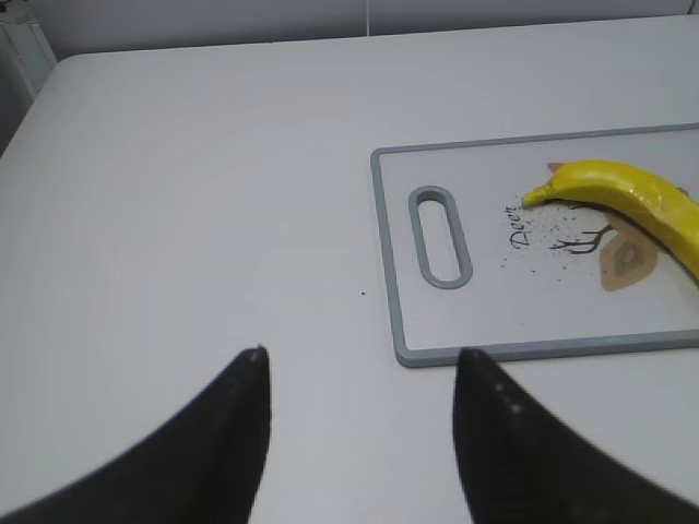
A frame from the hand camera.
Pixel (587, 321) is at a depth of 374 millimeters.
Of the two, pixel (545, 435) and pixel (391, 203), the one nearest the camera is pixel (545, 435).
In camera coordinates, the board seen at (393, 263) has a depth of 417 millimeters.
